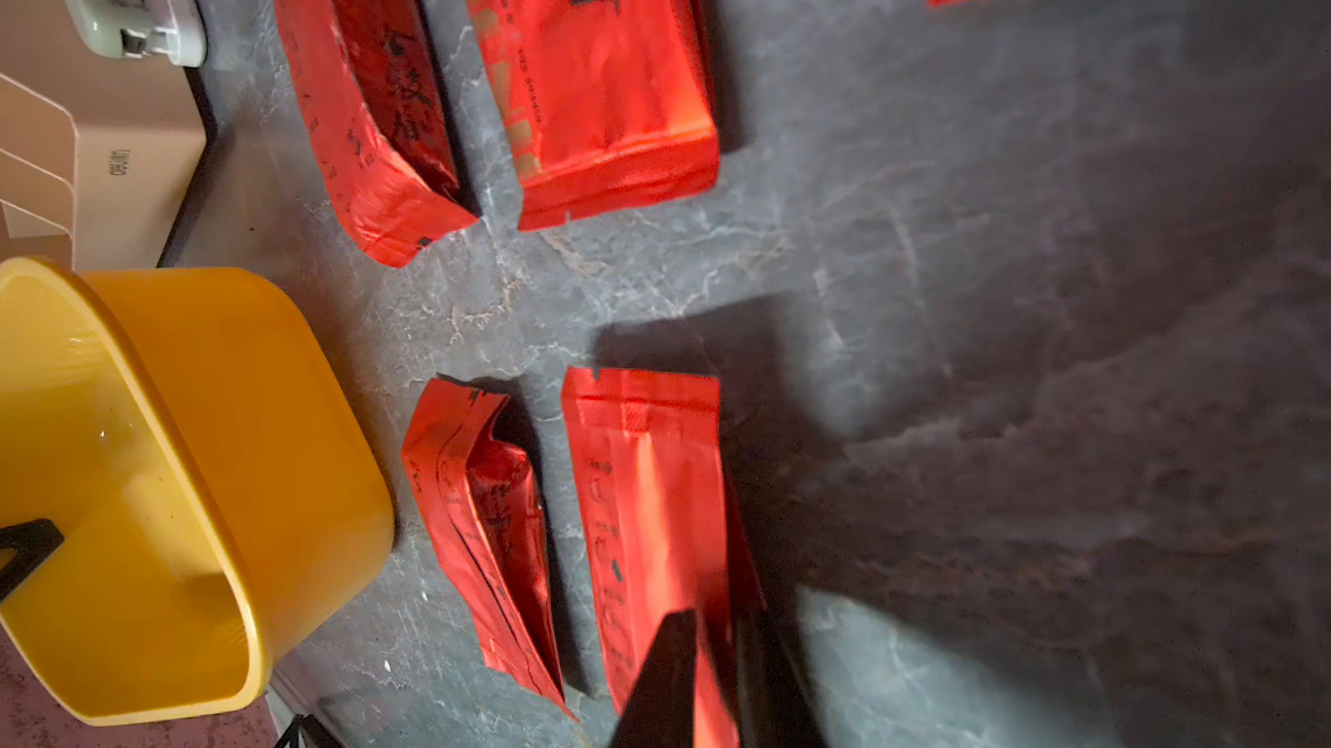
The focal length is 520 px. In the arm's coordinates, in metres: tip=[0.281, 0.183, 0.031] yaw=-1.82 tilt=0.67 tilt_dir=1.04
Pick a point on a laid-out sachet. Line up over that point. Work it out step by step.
Laid-out sachet: pixel (641, 494)
Where the gripper would land: (720, 637)
Gap right in the picture ≈ -0.022 m
Gap up in the picture ≈ 0.019 m
Picture right, in the arm's axes = (cos(yaw), sin(yaw)) = (cos(-1.82), sin(-1.82)) = (-0.247, -0.969)
Picture up, in the arm's axes = (-sin(yaw), cos(yaw)) = (0.969, -0.247)
Move = gap right × picture right + gap up × picture up = -0.022 × (-0.247, -0.969) + 0.019 × (0.969, -0.247) = (0.024, 0.017) m
Goal = tip + move = (0.281, 0.183) + (0.024, 0.017) = (0.305, 0.200) m
Length of the move = √(0.024² + 0.017²) = 0.029 m
Lined up already (within 0.02 m)? 0.029 ≥ 0.02, so no
